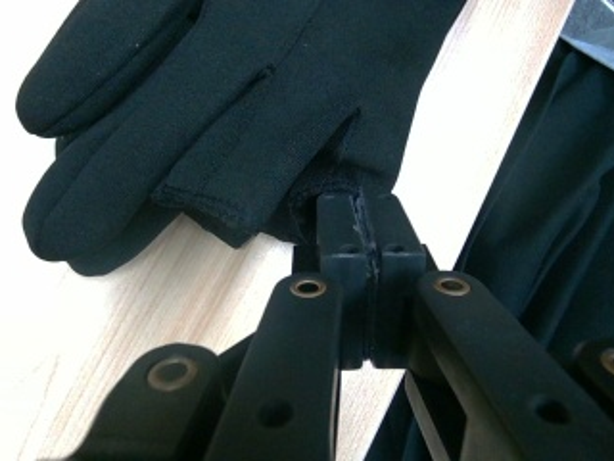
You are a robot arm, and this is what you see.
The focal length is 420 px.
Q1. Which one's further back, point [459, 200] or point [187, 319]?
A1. point [459, 200]

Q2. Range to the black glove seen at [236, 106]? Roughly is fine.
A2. 0.14 m

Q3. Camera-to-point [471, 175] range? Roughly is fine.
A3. 0.18 m

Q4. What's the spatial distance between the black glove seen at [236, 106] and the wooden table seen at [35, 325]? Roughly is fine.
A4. 0.10 m

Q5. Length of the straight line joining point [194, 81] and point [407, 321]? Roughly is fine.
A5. 0.10 m

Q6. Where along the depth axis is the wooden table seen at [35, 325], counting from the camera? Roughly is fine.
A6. 0.15 m

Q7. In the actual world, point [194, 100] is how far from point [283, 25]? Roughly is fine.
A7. 0.04 m

